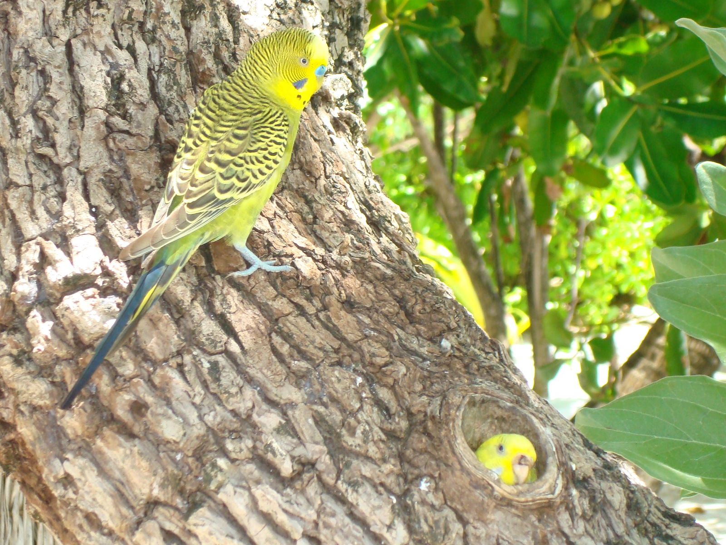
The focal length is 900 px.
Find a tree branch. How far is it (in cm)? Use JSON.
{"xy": [459, 230], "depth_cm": 74.7}
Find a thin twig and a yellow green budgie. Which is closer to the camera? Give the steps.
Thin twig: at (576, 271), depth ≈ 78.8 cm
Yellow green budgie: at (223, 170), depth ≈ 41.0 cm
Depths: 41.0 < 78.8
Answer: yellow green budgie
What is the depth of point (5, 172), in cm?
38.0
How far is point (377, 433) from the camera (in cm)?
34.3
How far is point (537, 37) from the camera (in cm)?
48.5
